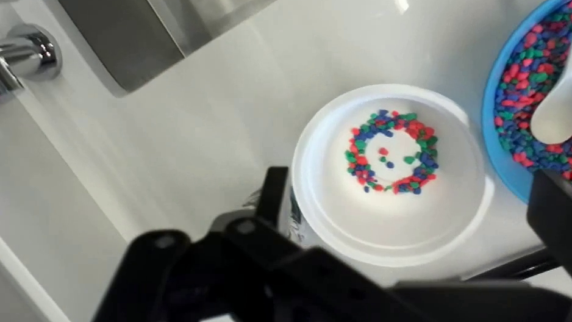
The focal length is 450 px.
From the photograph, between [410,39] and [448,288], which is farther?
[410,39]

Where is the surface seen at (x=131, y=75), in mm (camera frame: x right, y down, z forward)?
(-144, -81, 432)

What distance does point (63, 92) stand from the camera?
17.81 inches

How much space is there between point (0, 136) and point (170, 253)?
1.308ft

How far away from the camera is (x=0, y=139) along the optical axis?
0.427 metres

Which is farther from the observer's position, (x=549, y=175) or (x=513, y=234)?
(x=513, y=234)

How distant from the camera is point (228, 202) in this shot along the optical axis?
1.504 ft

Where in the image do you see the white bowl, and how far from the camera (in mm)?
(335, 212), 393 mm

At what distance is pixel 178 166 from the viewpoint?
0.456 meters

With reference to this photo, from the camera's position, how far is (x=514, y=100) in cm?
30.6

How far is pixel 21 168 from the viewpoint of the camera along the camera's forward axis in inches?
17.10

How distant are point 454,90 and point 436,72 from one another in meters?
0.022

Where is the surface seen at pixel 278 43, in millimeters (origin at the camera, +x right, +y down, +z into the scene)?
(-6, -100, 380)

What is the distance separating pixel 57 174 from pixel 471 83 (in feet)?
1.310

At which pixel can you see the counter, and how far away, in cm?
[205, 129], 43.2 cm

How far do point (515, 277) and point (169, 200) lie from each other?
1.141ft

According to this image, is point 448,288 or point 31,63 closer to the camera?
point 448,288

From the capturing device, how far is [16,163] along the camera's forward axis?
17.04 inches

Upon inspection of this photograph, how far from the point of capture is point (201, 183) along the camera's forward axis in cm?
45.7
